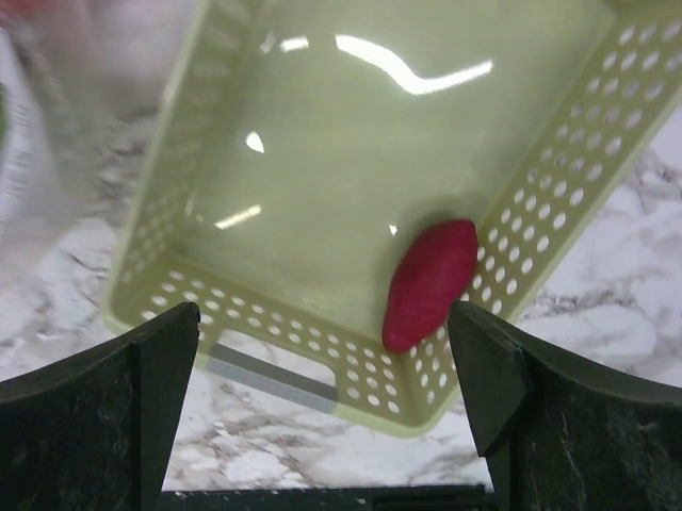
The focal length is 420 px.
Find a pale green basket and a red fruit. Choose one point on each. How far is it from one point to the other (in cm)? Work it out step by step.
Pale green basket: pixel (531, 204), depth ≈ 25.8 cm
Red fruit: pixel (437, 268), depth ≈ 25.9 cm
Gap in the image plane ≈ 7.0 cm
Depth gap = 25.9 - 25.8 = 0.1 cm
Straight-line distance = √(gap in the image plane² + depth gap²) = √(7.0² + 0.1²) = 7.0 cm
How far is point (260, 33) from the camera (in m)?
0.25
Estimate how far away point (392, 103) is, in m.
0.26
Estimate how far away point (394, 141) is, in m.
0.27
